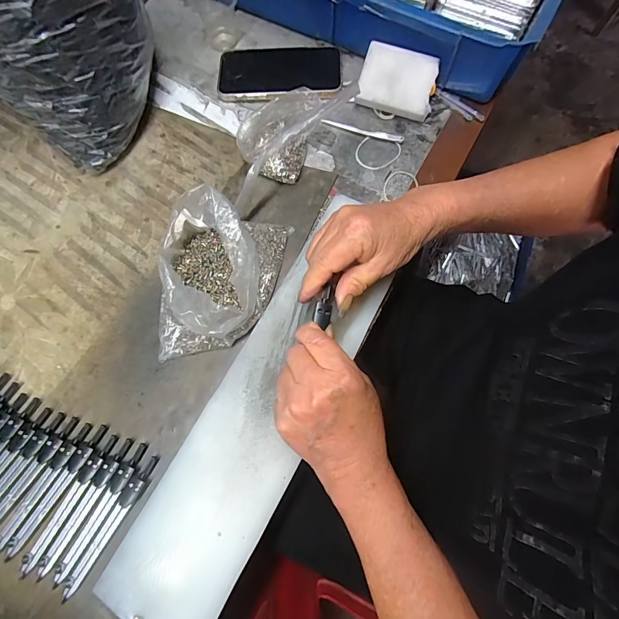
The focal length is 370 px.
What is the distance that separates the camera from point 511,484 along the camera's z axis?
210 millimetres

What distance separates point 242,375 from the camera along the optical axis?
12.87 inches

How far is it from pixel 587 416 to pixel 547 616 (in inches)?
3.76

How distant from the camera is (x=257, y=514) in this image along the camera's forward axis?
29.1 centimetres

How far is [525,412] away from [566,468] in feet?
0.122

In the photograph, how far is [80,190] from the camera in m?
0.396

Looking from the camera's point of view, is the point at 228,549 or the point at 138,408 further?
the point at 138,408

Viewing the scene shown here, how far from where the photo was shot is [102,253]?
37.5 centimetres

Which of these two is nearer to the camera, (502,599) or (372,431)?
(502,599)

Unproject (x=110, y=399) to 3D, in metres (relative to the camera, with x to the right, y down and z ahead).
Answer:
(-0.180, 0.081, 0.330)

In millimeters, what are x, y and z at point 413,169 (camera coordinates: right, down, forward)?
(115, -154, 403)

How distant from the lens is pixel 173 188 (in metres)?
0.397

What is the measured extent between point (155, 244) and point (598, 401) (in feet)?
1.244

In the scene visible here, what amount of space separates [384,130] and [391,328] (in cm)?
23.2

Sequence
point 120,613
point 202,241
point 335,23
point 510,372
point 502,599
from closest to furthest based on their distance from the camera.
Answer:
point 502,599 < point 510,372 < point 120,613 < point 202,241 < point 335,23

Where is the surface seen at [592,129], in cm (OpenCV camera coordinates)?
(87.9, -55.9, 113.6)

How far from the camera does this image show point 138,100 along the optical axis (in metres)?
0.385

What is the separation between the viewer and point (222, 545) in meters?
0.285

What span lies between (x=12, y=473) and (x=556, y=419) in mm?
401

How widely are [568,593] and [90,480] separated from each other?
0.326 metres

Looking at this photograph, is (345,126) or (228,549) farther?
(345,126)

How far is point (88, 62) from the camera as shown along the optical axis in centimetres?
32.4

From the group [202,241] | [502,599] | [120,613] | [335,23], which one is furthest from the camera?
[335,23]
